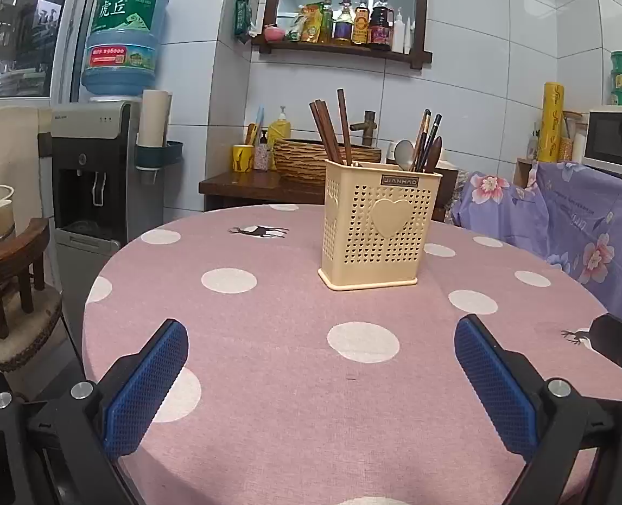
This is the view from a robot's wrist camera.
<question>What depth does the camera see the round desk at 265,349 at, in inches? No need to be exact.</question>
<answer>12 in</answer>
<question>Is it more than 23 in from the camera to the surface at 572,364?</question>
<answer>Nope</answer>
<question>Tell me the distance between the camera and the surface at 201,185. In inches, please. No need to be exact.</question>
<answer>40 in</answer>
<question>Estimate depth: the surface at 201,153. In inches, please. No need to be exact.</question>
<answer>42 in</answer>
